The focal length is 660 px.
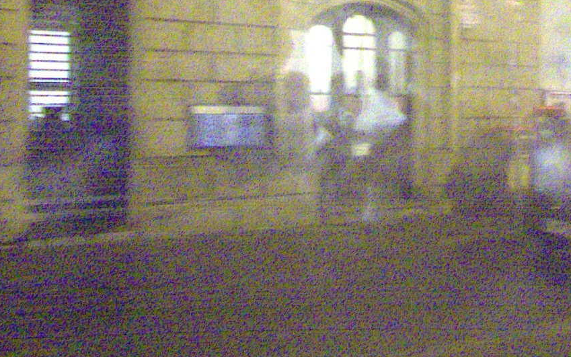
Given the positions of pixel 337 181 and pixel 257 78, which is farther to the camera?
pixel 337 181

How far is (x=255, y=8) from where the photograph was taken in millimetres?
7614

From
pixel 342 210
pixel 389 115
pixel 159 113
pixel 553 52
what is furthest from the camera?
pixel 553 52

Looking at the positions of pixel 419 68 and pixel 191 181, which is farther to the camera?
pixel 419 68

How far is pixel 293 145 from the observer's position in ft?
26.4

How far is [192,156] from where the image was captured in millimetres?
7541

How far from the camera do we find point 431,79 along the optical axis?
28.3ft

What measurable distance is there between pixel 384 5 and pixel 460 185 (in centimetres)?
251

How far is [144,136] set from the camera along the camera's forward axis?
7410 mm

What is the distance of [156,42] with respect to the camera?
7358mm

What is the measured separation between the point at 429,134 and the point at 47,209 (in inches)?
179

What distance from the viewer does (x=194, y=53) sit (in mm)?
7480

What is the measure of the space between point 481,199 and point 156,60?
435 cm

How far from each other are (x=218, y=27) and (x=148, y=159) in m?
1.55

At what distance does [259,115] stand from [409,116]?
2.16 meters

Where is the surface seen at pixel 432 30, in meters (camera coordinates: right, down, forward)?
(1.92, -1.88, 8.53)

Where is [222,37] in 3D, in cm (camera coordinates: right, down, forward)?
(-69, -151, 755)

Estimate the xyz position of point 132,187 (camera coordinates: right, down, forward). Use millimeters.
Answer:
(-1544, 66, 7464)

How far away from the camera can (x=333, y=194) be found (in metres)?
8.56

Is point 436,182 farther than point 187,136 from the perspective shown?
Yes

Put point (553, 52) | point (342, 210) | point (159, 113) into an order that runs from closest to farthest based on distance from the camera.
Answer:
point (159, 113) < point (342, 210) < point (553, 52)

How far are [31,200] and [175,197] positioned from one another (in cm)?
156

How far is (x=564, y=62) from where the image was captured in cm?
947
